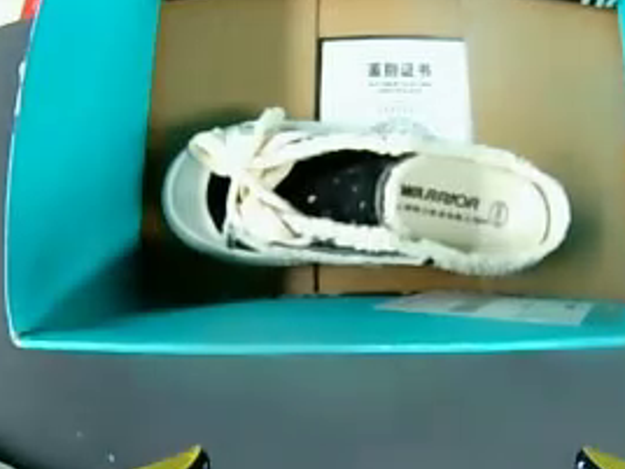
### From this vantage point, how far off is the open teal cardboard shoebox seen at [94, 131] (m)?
Roughly 0.303 m from the viewpoint.

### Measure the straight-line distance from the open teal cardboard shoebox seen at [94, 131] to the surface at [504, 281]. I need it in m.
The distance is about 0.298 m.

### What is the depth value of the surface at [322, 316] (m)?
0.261 m or so.

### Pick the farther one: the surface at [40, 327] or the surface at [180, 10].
The farther one is the surface at [180, 10].

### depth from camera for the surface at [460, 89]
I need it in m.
About 0.345 m from the camera.

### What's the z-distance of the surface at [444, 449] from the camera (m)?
The surface at [444, 449] sits about 0.325 m away.

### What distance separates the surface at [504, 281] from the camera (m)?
I'd say 0.323 m.

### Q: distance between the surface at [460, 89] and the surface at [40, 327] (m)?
Around 0.319 m, point to point.

